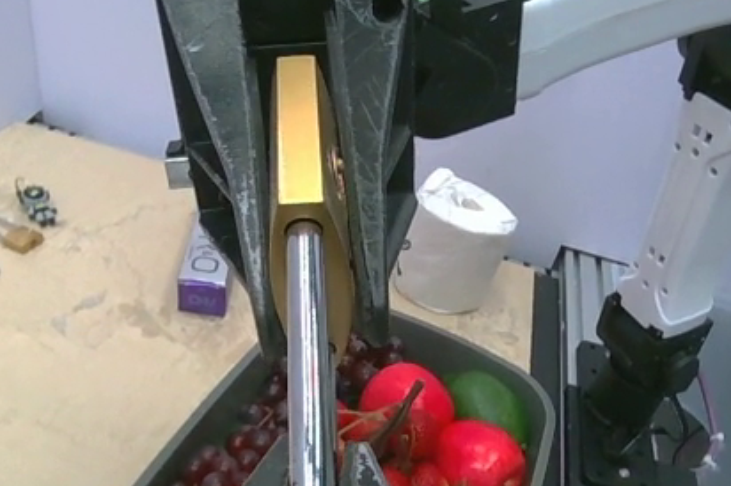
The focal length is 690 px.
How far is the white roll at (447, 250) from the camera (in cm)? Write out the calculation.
True span ≈ 14.2 cm
Opposite edges: (423, 305), (477, 187)
Span in the image = √((477 − 423)² + (305 − 187)²) = 130 px
Depth = focal length × true span ÷ span in the image = 690 × 14.2 ÷ 130 = 75.4 cm
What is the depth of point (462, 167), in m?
0.88
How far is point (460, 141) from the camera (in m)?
0.85
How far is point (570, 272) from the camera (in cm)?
87.9
